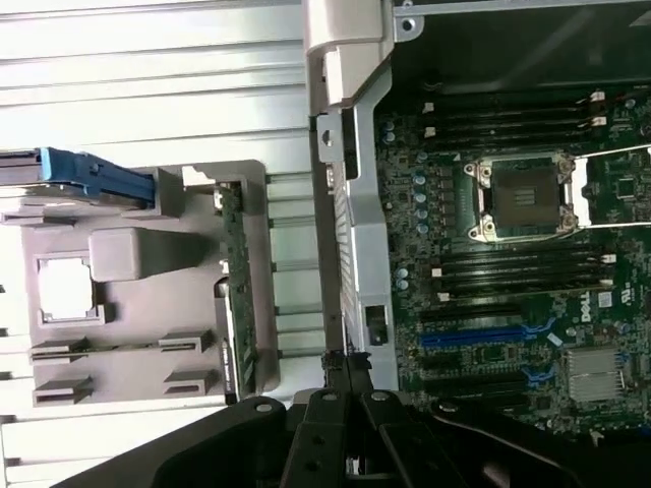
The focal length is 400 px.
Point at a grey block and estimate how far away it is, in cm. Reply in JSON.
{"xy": [125, 253], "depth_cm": 21.4}
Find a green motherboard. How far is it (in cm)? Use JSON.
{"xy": [516, 193], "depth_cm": 34.2}
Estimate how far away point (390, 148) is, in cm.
34.1
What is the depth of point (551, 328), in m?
0.35
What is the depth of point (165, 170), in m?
0.35
